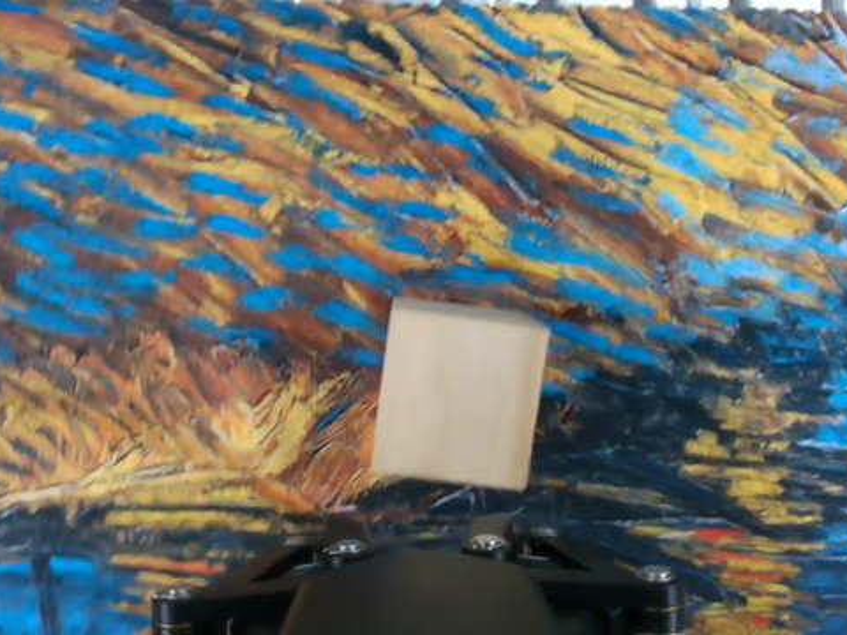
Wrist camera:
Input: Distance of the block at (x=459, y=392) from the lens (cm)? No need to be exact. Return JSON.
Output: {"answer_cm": 30}
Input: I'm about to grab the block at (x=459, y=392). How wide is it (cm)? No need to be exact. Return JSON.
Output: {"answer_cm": 6}
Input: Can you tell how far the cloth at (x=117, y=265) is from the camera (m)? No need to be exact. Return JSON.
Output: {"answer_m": 0.35}
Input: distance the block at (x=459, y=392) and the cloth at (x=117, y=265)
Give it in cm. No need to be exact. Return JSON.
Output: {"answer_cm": 16}
